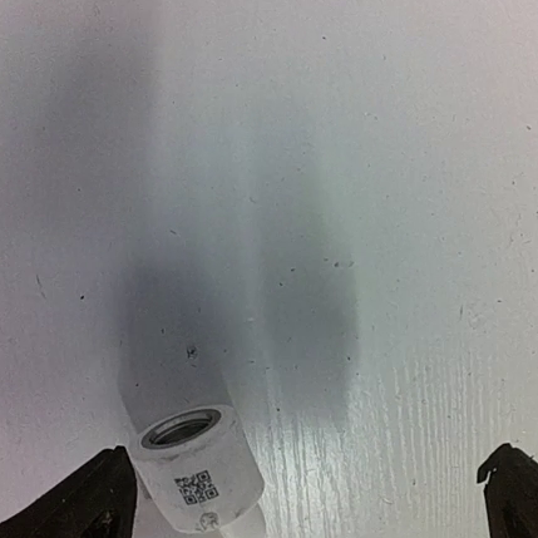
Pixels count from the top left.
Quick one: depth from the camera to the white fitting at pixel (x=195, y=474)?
10.7 cm
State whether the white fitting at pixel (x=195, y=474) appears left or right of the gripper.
Left
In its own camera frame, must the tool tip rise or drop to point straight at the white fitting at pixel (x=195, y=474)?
Down
